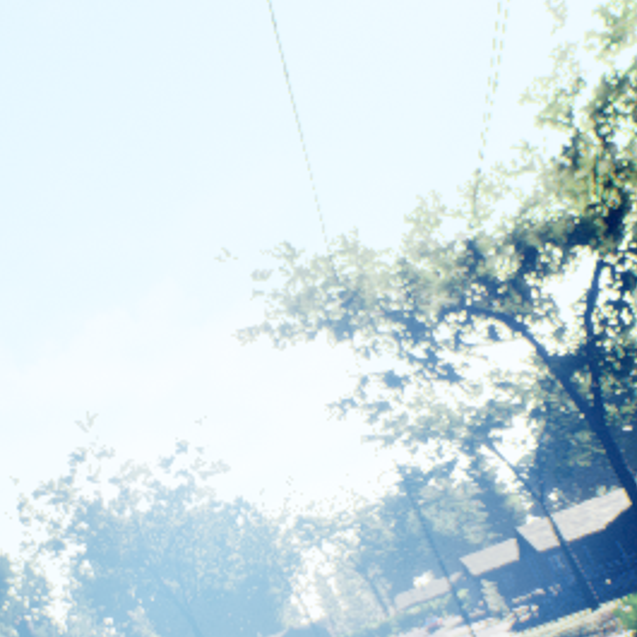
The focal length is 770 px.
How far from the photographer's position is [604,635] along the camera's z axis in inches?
1420

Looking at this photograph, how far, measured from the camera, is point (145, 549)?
48532 mm

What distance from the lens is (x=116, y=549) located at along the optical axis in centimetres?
5186

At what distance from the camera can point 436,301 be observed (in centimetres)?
2702

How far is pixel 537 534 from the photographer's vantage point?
59.7 metres

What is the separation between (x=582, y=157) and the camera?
26846 mm
